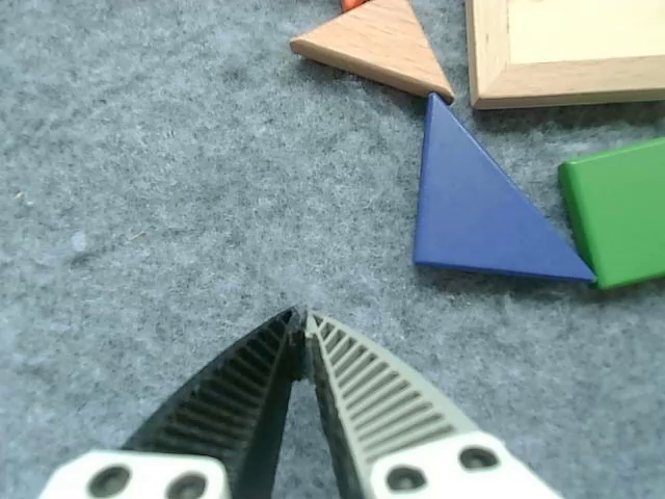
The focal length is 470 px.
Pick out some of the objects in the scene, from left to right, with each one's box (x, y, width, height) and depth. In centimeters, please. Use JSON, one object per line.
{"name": "wooden triangle block", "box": [290, 0, 163, 103], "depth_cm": 12.7}
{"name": "blue triangle block", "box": [414, 94, 181, 188], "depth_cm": 12.2}
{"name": "wooden tray", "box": [467, 0, 198, 109], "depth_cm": 12.5}
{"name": "green block", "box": [559, 137, 106, 152], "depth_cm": 12.1}

